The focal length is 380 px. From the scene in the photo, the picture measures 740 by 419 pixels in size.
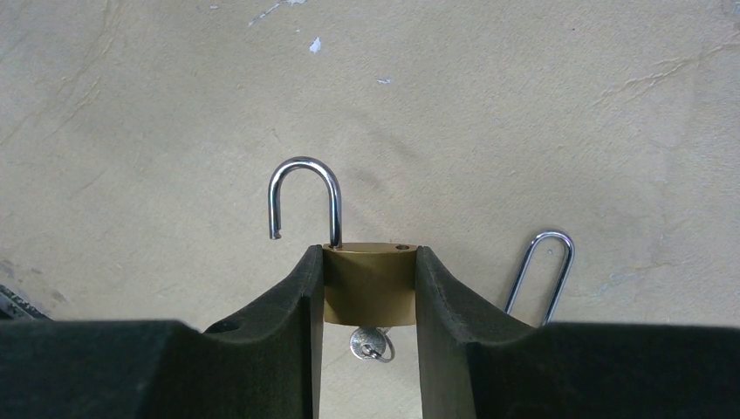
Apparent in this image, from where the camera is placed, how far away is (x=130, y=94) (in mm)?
196

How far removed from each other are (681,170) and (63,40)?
0.31 meters

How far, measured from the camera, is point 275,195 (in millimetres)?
150

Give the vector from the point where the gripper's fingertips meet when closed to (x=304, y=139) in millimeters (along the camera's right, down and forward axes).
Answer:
(-35, -54, 41)

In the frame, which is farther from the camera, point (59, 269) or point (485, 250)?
point (59, 269)

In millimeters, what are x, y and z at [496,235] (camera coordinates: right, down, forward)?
(60, 10, 191)

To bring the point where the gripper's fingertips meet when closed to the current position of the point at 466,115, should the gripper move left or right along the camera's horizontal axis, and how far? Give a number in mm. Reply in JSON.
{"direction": "right", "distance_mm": 44}

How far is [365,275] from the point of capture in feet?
0.47

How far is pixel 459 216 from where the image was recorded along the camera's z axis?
191 millimetres

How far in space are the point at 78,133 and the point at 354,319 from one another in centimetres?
18.6

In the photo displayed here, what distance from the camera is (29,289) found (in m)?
0.23

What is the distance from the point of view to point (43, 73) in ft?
0.65

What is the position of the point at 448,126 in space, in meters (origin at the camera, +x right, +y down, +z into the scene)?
(0.034, -0.043, 0.182)

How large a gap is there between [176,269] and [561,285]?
210mm

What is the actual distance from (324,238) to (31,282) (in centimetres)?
18.8

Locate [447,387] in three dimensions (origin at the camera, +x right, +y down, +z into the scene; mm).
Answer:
(15, 36, 79)

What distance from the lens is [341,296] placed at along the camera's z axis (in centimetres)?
14.4

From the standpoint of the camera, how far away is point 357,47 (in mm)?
179

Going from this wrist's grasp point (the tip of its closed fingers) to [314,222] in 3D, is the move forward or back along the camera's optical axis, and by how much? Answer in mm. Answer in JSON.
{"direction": "forward", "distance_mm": 51}

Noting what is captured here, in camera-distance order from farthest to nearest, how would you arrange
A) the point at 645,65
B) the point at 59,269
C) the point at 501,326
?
1. the point at 59,269
2. the point at 645,65
3. the point at 501,326

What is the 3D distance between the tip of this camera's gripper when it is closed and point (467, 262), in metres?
0.07

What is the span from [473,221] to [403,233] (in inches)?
1.41

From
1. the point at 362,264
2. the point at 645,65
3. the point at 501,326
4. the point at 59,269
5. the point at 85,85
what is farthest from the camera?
the point at 59,269

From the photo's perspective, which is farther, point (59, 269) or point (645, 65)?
point (59, 269)

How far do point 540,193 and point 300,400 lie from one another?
148mm

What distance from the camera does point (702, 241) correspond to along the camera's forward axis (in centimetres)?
18.1

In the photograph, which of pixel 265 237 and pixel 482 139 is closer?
pixel 482 139
